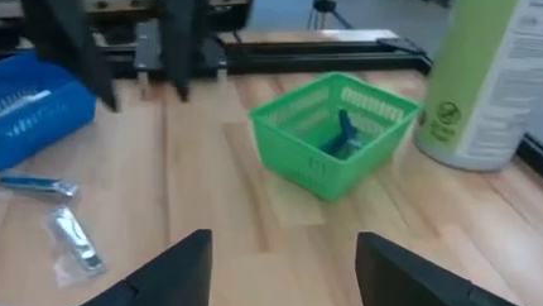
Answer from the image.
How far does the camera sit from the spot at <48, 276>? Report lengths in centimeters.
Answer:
Around 28.7 centimeters.
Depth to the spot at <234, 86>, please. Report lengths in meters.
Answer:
Close to 0.564 meters.
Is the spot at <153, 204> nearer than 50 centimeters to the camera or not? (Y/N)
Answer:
Y
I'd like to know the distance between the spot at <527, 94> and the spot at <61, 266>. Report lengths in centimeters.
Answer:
Best guess: 42.7 centimeters.
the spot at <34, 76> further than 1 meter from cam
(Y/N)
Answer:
N
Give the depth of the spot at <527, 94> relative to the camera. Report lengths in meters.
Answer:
Somewhere near 0.389 meters.
